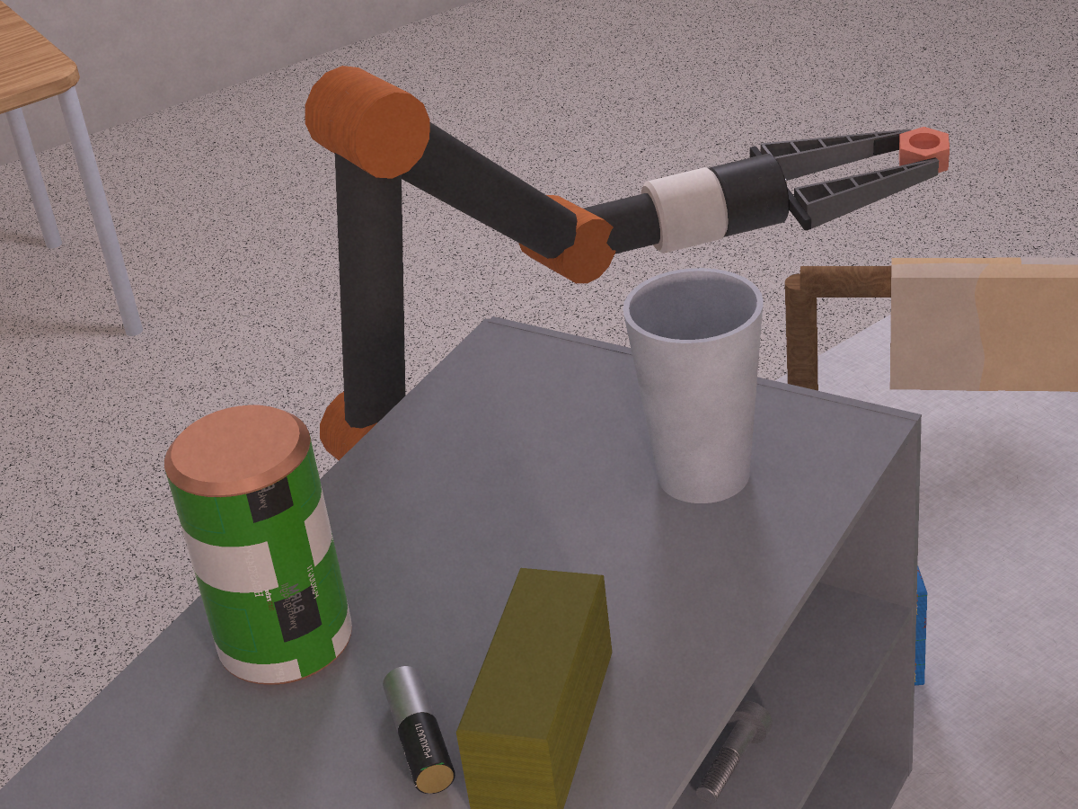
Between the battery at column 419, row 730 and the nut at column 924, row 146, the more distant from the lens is the nut.
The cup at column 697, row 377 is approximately 0.06 meters in width.
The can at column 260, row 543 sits 0.77 meters from the camera.
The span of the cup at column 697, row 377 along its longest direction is 0.12 meters.
